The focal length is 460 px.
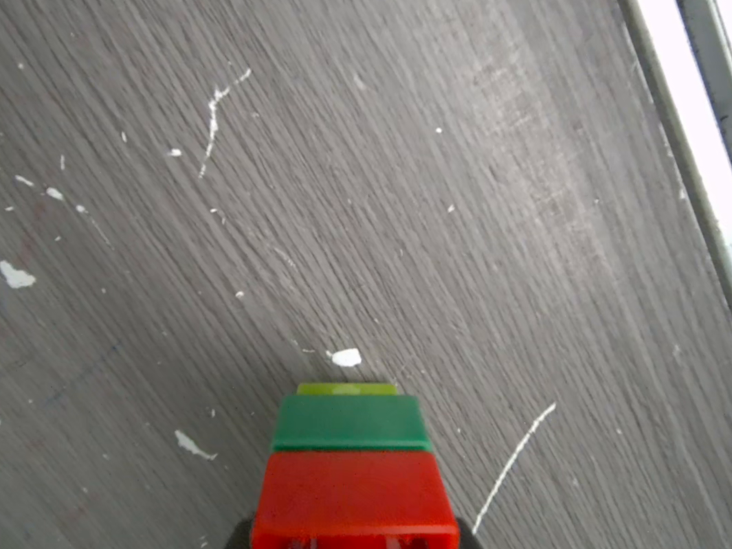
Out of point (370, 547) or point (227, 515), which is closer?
point (370, 547)

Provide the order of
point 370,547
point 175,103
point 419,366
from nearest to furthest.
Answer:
point 370,547 → point 175,103 → point 419,366

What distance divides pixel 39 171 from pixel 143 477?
98mm

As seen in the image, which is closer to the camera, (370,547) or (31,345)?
(370,547)

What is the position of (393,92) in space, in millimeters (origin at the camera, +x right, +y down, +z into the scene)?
(8, -49, 134)

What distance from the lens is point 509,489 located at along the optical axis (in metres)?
0.163

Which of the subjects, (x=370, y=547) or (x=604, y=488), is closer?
(x=370, y=547)

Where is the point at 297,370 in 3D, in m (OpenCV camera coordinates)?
(-0.022, 0.029, 0.148)

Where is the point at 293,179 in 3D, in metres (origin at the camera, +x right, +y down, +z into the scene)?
(-0.021, -0.026, 0.136)

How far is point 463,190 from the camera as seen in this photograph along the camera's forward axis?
14.1 centimetres

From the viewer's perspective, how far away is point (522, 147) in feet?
0.459

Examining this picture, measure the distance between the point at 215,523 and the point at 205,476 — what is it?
1.8 cm

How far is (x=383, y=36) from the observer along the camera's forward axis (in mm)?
131

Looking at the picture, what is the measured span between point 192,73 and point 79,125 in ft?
0.118

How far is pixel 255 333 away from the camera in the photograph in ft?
0.475

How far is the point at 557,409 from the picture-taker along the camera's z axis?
15.8 centimetres

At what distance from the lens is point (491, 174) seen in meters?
0.141

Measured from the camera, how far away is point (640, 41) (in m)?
0.138

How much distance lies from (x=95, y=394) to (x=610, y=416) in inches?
6.78

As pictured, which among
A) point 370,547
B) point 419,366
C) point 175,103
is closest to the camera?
point 370,547

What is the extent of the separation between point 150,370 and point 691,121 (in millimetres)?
180

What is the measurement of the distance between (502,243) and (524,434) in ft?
0.206

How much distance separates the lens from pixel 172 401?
0.148 meters
